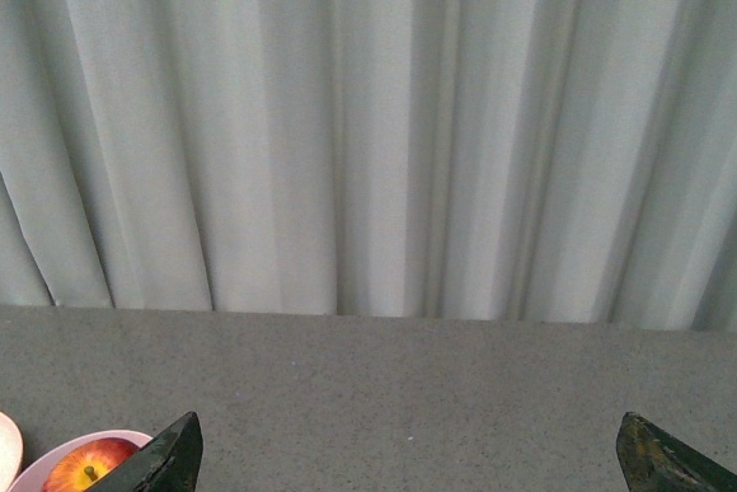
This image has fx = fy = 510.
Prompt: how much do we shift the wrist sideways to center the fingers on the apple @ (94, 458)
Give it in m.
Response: left by 0.202 m

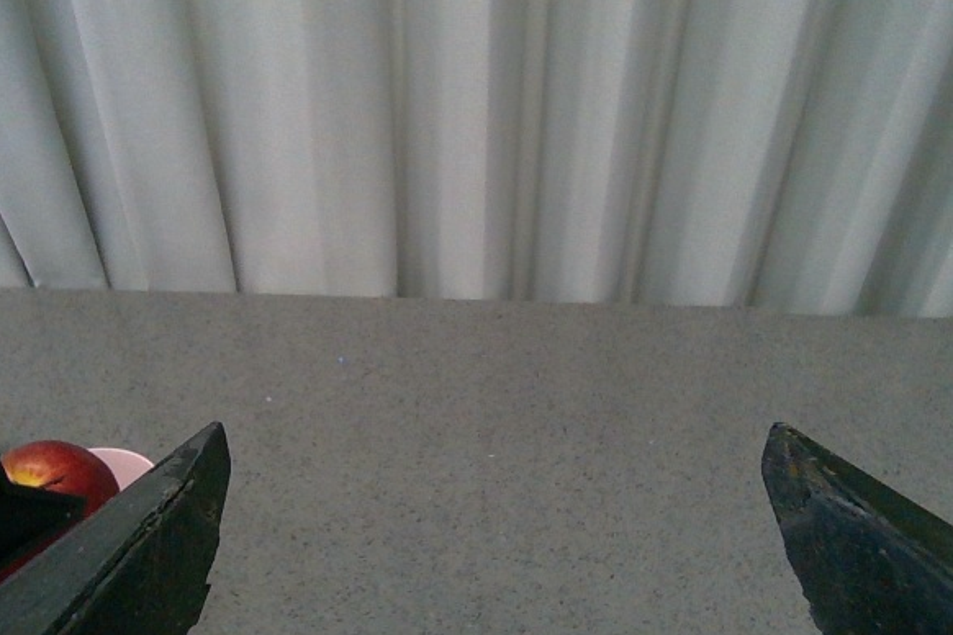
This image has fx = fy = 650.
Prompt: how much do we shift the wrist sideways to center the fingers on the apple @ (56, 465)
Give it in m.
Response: left by 0.208 m

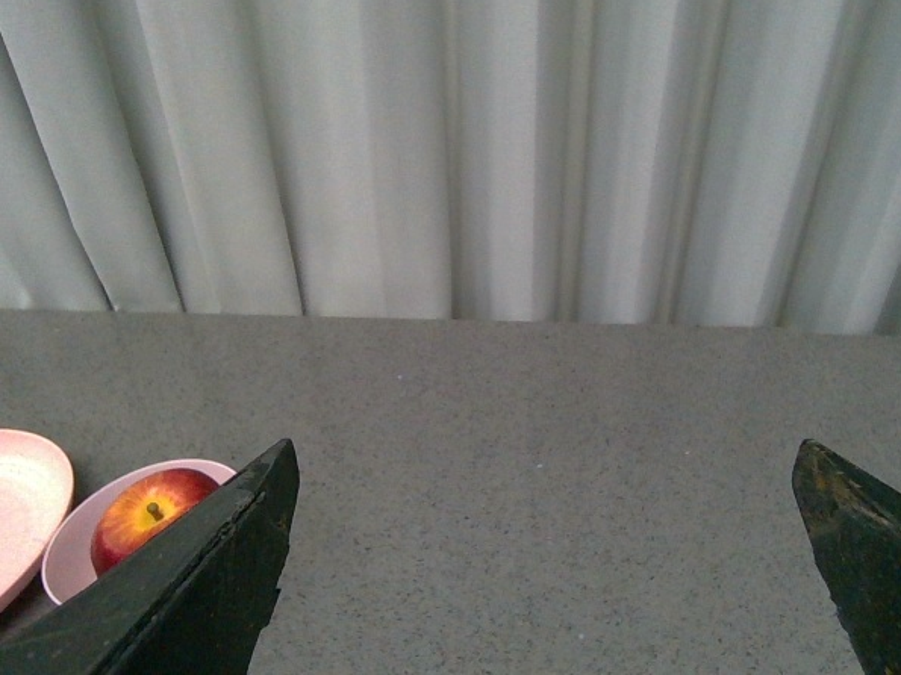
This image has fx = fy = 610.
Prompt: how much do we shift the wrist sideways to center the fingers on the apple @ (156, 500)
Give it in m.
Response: left by 0.208 m

